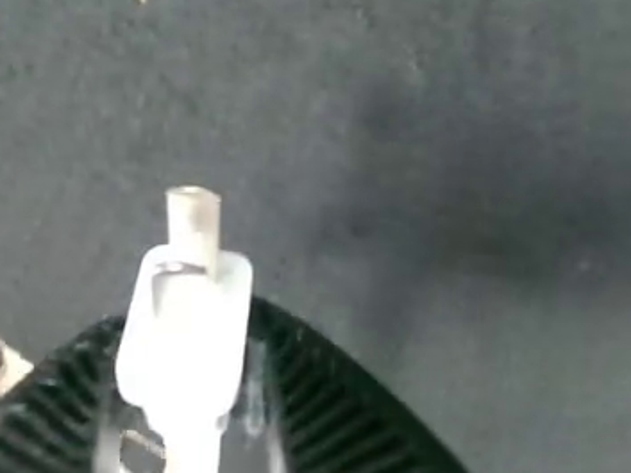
closer: pixel (530,434) or pixel (163,331): Pixel (163,331).
camera depth of pixel (488,82): 13 cm.
distance between pixel (251,141) and pixel (488,82): 4 cm.
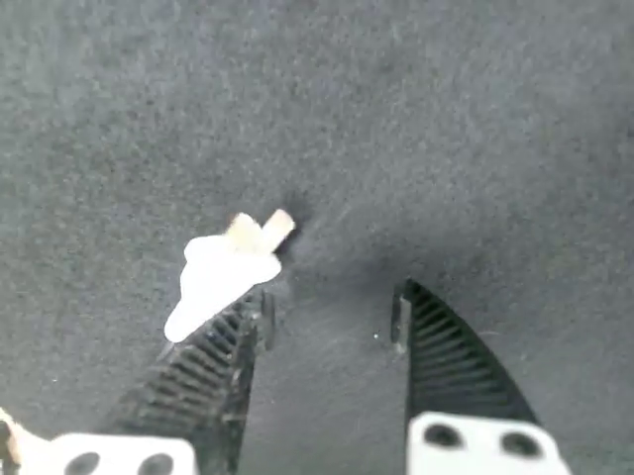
closer: pixel (550,122) or pixel (282,289): Pixel (550,122).
camera depth of pixel (116,306): 14 cm.
distance between pixel (206,409) and pixel (116,306): 7 cm.
